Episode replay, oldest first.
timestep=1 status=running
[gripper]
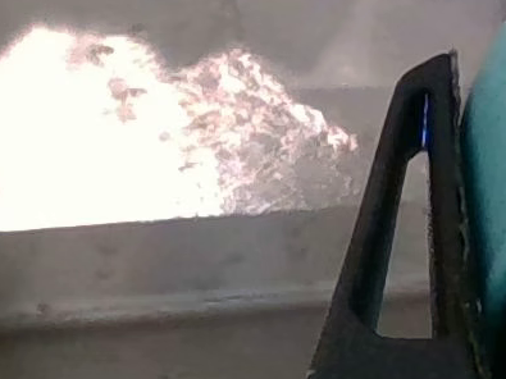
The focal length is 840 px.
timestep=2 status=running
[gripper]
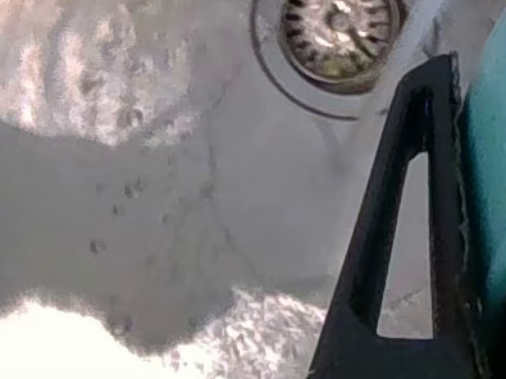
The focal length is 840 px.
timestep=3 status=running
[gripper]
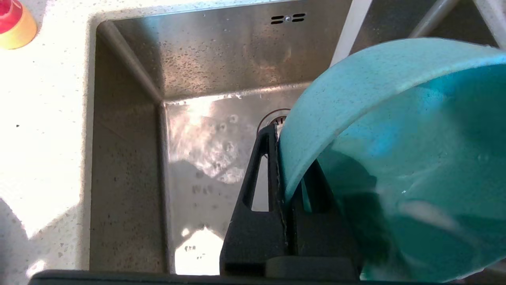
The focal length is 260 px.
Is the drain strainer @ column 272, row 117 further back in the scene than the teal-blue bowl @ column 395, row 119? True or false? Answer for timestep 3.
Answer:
true
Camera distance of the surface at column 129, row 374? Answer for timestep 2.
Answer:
I'd say 44.2 centimetres.
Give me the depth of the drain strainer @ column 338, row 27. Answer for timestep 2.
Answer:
Roughly 47.0 centimetres.
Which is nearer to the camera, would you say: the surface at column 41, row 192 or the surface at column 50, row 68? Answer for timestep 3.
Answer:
I'd say the surface at column 41, row 192.
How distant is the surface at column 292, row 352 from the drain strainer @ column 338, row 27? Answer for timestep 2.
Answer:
Roughly 18.1 centimetres.
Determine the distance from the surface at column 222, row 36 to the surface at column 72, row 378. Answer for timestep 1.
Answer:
They're about 17.2 centimetres apart.
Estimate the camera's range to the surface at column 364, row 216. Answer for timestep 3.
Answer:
Looks like 15.3 centimetres.
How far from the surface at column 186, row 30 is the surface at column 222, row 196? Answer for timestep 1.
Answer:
It comes to 8.5 centimetres.
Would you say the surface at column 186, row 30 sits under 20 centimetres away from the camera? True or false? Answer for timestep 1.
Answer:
false
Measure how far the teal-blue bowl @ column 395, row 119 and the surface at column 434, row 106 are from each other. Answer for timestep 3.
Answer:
I get 1.8 centimetres.
